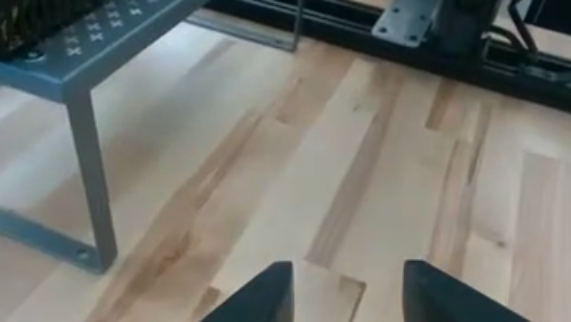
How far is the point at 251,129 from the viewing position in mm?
432

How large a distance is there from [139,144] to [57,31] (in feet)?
0.54

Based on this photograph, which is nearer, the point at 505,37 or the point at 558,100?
the point at 558,100

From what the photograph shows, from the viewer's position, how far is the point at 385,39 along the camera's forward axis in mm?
528

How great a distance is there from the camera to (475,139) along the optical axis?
1.467 feet

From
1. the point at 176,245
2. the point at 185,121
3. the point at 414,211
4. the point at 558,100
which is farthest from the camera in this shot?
the point at 558,100

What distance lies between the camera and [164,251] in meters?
0.33

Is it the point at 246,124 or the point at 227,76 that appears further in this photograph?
the point at 227,76

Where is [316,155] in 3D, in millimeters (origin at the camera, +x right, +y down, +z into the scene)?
(24, -4, 413)

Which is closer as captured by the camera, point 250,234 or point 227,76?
point 250,234

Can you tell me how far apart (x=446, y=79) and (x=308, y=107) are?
155 mm

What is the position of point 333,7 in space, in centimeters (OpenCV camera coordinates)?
(5.3, -16.7, 57.6)

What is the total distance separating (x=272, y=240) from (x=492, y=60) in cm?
31.2

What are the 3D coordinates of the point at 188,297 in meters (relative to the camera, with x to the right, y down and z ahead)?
(-0.057, 0.080, 0.306)

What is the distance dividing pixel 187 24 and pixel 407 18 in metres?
0.23

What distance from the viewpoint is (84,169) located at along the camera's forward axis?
261 mm

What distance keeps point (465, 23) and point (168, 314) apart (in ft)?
1.24

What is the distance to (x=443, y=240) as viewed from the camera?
0.35 meters

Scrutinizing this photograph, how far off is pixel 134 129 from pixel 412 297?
1.166 feet

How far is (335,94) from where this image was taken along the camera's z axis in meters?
0.48

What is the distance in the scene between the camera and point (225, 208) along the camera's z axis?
0.36 m

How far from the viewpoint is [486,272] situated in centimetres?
33.7

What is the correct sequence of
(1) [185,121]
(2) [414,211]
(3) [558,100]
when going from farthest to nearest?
(3) [558,100] → (1) [185,121] → (2) [414,211]
